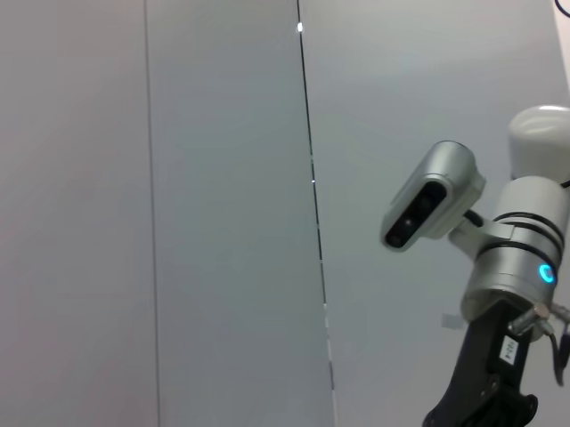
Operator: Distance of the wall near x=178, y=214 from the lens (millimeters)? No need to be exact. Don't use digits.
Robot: Six hundred ten millimetres.
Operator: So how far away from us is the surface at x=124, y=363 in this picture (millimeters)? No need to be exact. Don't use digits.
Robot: Five hundred twenty-two millimetres.
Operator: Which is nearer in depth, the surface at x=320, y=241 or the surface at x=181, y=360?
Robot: The surface at x=181, y=360.
